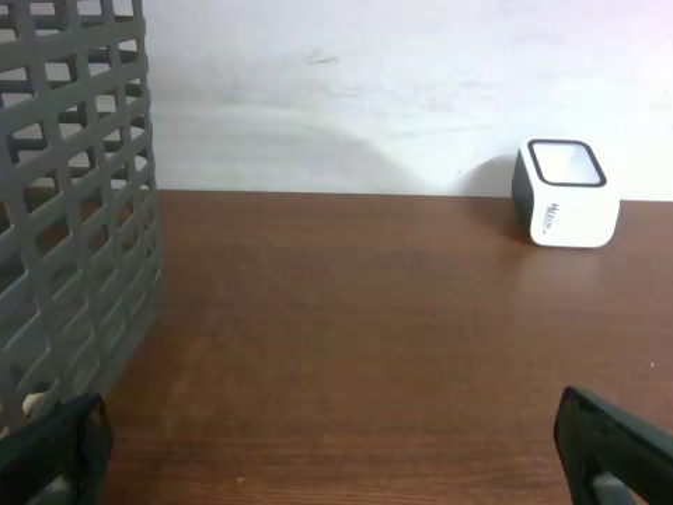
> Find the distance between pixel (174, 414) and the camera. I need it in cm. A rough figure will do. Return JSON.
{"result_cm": 30}
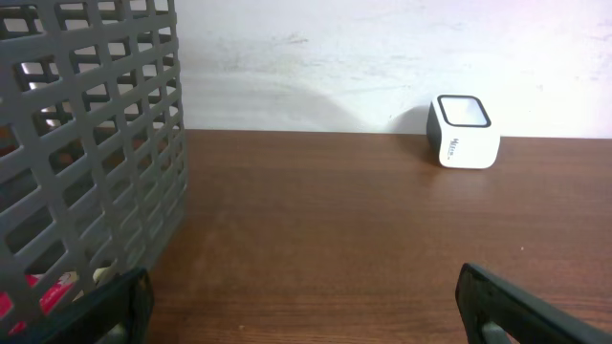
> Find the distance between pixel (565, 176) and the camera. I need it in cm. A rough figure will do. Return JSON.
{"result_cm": 49}
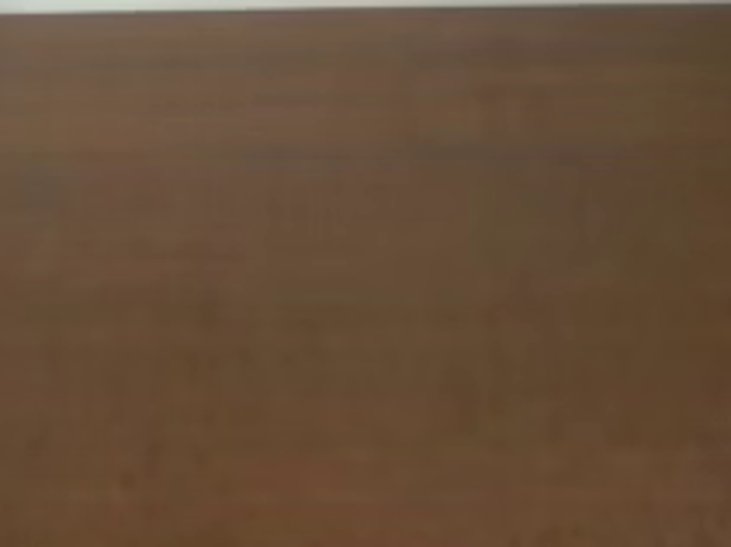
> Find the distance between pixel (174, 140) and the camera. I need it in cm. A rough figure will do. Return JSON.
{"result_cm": 50}
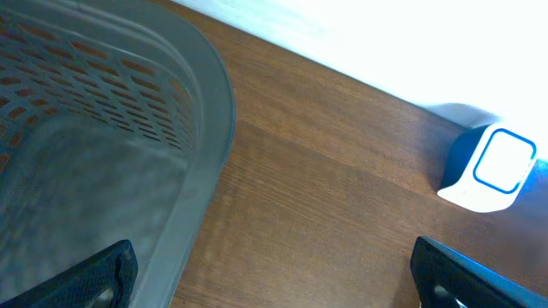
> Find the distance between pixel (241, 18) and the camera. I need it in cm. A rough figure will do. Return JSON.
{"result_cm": 47}
